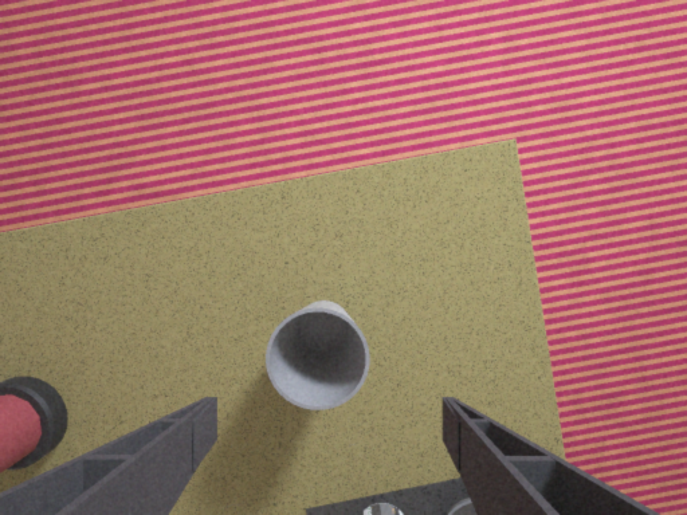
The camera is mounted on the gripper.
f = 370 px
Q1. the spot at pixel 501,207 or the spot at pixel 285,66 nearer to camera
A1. spot at pixel 501,207

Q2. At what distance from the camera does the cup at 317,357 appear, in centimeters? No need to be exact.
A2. 37

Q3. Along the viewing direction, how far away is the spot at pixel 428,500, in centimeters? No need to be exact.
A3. 40

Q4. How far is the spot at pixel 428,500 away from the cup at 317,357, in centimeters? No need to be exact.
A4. 20

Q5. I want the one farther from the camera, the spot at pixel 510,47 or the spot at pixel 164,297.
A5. spot at pixel 510,47

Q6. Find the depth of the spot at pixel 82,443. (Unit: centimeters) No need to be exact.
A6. 39

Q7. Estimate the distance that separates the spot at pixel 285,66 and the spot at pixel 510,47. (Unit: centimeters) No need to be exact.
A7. 79

